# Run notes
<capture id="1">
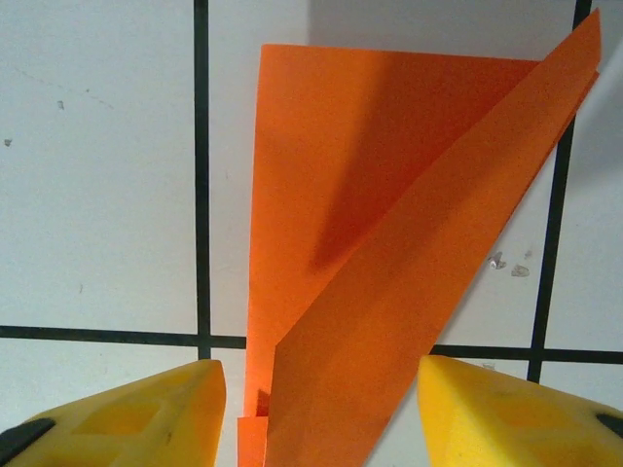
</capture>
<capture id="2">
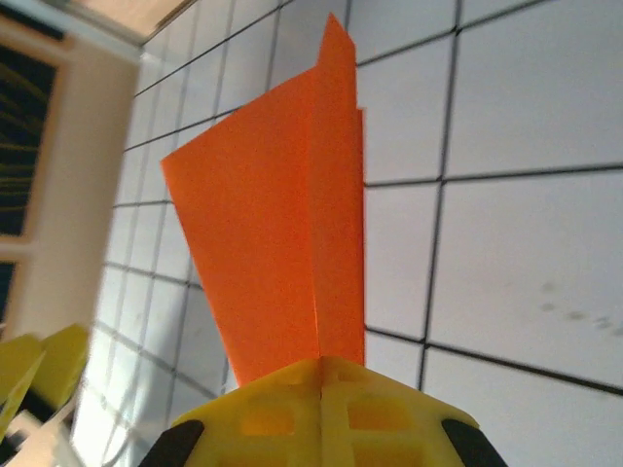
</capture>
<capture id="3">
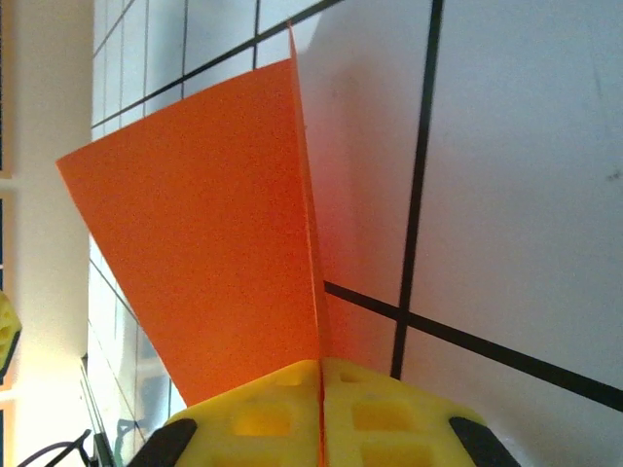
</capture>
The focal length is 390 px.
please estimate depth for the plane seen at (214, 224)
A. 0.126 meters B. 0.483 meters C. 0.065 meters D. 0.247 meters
A
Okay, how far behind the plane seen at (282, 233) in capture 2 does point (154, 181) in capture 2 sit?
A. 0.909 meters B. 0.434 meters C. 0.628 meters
B
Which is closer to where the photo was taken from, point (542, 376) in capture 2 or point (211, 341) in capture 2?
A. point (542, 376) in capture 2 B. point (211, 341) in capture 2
A
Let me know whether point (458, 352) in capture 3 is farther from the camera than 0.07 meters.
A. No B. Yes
B
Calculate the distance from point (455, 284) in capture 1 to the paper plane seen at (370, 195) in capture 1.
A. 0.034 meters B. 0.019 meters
A
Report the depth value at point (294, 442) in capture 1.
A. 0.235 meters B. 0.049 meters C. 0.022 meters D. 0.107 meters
D
